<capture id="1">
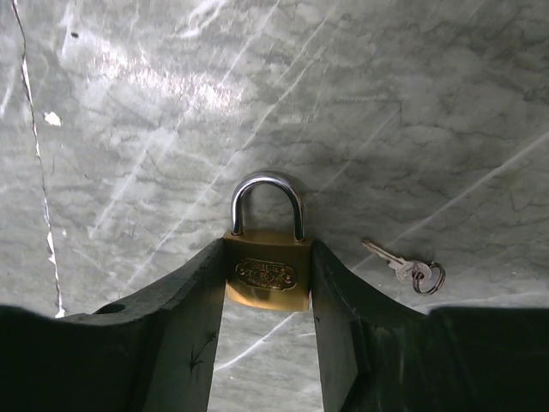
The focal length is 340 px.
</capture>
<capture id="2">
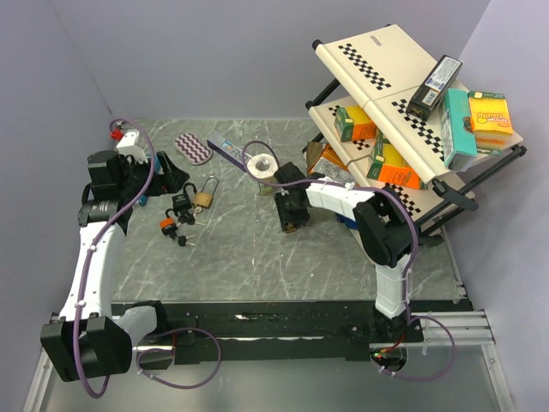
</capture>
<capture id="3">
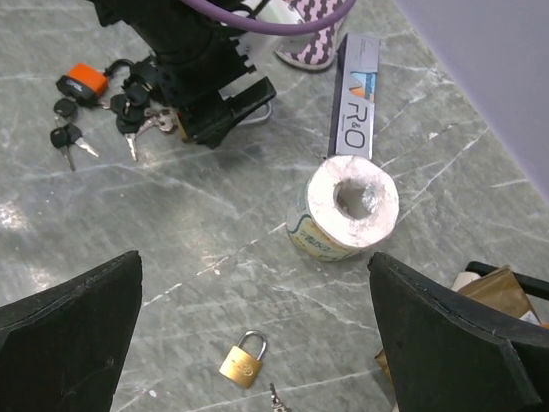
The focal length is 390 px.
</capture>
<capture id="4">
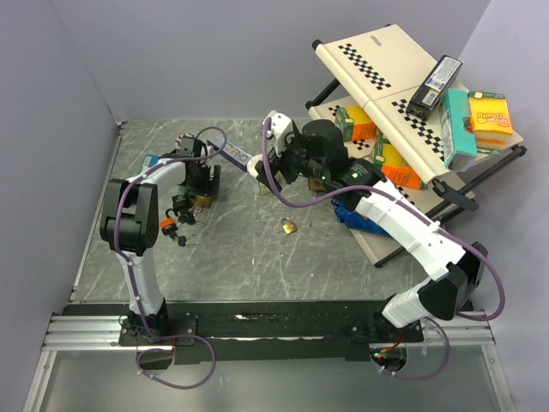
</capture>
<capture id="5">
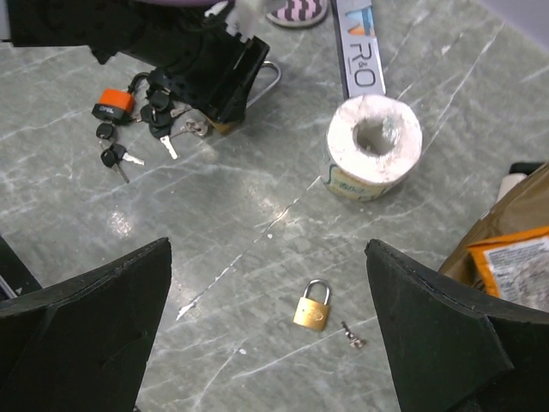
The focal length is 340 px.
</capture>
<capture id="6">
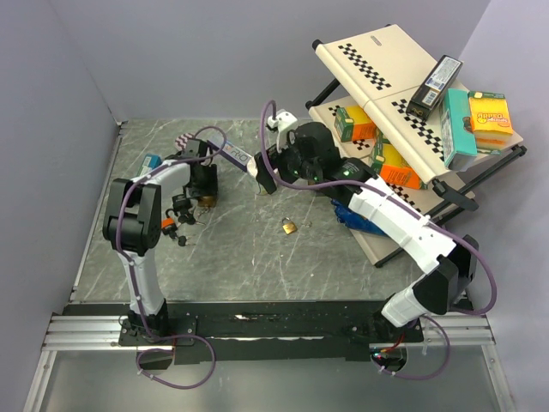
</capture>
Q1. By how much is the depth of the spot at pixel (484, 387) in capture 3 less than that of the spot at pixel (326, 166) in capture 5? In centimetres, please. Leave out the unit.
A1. 31.8

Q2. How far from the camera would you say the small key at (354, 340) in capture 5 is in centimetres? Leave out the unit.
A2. 39.9

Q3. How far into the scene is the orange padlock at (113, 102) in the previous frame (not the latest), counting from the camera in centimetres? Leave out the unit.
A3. 45.2

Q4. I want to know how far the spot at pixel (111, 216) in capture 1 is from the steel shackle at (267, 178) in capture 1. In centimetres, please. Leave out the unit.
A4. 8.0

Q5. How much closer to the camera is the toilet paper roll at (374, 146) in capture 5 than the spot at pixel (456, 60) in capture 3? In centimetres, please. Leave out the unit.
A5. 22.2

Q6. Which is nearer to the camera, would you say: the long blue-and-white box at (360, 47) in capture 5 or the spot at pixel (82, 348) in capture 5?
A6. spot at pixel (82, 348) in capture 5

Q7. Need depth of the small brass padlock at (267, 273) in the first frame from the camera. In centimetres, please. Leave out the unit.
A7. 13.8

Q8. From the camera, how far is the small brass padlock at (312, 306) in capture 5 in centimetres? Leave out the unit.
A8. 40.0

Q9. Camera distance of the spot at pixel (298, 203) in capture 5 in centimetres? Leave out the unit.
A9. 43.6

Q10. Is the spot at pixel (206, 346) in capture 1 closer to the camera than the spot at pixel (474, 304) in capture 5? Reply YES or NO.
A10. NO

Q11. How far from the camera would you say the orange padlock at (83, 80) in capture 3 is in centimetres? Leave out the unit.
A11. 46.5

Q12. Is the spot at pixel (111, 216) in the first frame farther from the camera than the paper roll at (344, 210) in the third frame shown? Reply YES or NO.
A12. NO

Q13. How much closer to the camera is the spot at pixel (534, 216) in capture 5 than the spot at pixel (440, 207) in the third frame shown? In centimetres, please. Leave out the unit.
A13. 16.3

